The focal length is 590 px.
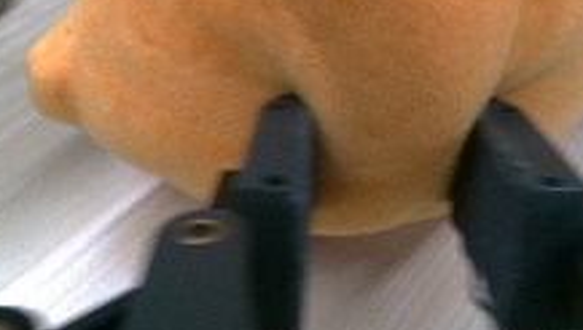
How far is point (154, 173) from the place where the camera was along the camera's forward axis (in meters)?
0.118

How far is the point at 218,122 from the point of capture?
0.099 metres

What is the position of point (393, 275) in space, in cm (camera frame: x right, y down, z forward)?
(2.6, 2.7, 14.8)

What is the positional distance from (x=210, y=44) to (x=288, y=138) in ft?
0.070

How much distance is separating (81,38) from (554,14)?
82 mm

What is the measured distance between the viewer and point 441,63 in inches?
3.13

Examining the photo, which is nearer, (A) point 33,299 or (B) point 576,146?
(A) point 33,299

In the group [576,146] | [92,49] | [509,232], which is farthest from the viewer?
[576,146]

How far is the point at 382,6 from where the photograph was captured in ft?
0.252

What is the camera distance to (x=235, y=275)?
6.4cm

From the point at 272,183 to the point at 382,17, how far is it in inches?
1.06

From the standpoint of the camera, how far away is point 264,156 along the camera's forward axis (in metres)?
0.080

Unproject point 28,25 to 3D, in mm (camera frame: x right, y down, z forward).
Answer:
(-90, -48, 203)

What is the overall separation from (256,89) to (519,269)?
0.048 meters

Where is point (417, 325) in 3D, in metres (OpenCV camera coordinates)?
(0.030, 0.038, 0.140)

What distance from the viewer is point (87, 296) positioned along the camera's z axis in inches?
5.77

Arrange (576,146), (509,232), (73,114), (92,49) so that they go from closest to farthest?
(509,232)
(92,49)
(73,114)
(576,146)

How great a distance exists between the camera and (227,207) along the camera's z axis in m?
0.076

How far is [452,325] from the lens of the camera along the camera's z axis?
14.0cm

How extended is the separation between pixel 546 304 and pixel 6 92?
0.168 meters

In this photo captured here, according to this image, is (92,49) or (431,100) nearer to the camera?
(431,100)

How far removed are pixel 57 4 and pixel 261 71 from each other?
14.7cm

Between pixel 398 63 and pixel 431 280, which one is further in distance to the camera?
pixel 431 280
